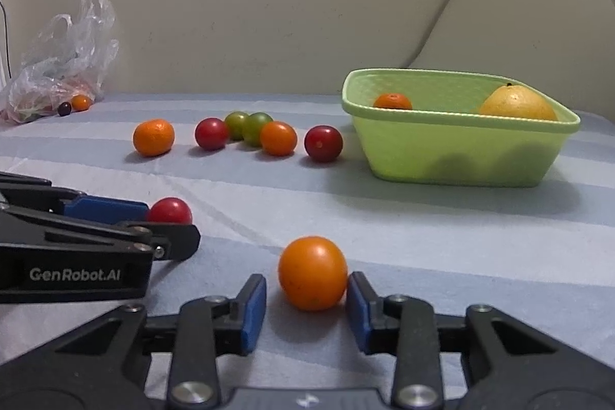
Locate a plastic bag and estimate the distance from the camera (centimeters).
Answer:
<57, 79>, 52.6 cm
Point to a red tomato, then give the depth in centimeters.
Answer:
<169, 211>, 20.6 cm
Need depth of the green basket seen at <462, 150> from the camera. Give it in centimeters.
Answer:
23.0 cm
